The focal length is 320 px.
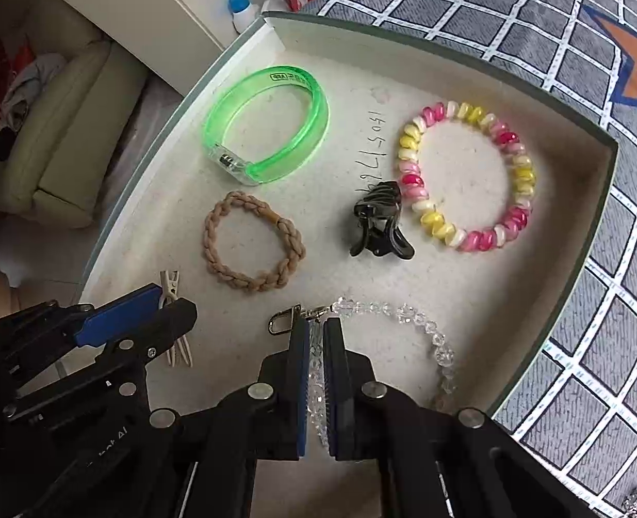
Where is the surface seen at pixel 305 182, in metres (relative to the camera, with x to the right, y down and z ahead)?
(-0.006, -0.038, 0.155)

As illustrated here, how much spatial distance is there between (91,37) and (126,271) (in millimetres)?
1088

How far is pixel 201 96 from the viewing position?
0.546 ft

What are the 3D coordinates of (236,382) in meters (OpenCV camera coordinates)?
(-0.041, 0.063, 0.148)

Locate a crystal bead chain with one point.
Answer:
[404,315]

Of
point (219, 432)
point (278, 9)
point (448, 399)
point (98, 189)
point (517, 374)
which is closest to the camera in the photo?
point (219, 432)

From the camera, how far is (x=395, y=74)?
144 mm

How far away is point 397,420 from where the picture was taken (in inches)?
2.58

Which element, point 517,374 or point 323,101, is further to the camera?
point 323,101

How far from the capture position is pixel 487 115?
0.12 metres

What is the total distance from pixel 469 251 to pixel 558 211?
0.161ft

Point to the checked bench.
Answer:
(502,5)

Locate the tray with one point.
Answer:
(590,225)

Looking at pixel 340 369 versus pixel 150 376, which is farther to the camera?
pixel 150 376

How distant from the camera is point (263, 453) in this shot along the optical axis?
0.07 meters

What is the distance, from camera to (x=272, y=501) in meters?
0.13

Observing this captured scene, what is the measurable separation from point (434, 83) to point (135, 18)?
88.3 centimetres

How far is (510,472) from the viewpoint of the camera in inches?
1.89

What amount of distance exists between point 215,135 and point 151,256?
88 mm

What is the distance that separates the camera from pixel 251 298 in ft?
0.50
